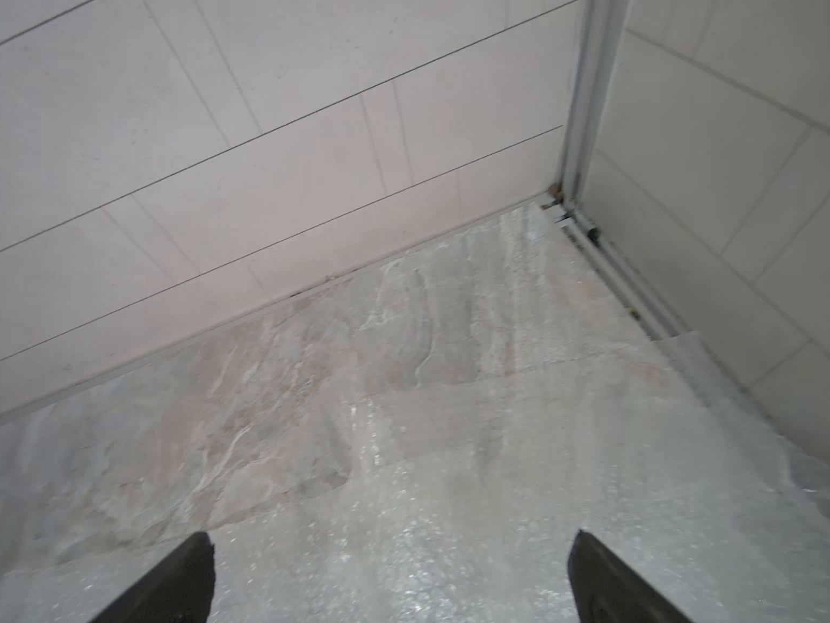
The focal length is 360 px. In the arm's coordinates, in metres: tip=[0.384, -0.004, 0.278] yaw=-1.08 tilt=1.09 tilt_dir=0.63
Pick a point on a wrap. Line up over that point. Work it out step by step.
Wrap: pixel (444, 558)
Where the gripper would land: (473, 583)
Offset right in the image ~ -0.024 m
Offset up in the image ~ 0.017 m
Image right, in the arm's axes = (cos(yaw), sin(yaw)) = (cos(-1.08), sin(-1.08)) = (0.471, -0.882)
Image up, in the arm's axes = (-sin(yaw), cos(yaw)) = (0.882, 0.471)
Move = offset right * image right + offset up * image up = -0.024 * (0.471, -0.882) + 0.017 * (0.882, 0.471) = (0.004, 0.029) m
New position = tip + move = (0.384, -0.004) + (0.004, 0.029) = (0.388, 0.025) m
Distance to move = sqrt(0.004**2 + 0.029**2) = 0.029 m
Lined up before the move (within 0.02 m)? 0.029 >= 0.02, so no
